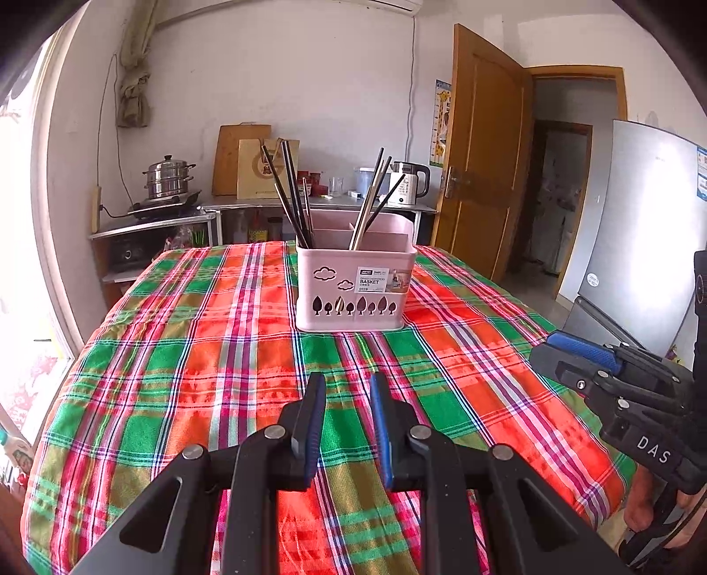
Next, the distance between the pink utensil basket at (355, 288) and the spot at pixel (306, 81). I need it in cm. 161.4
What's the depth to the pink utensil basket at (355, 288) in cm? 33.0
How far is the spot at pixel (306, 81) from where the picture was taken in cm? 118.4
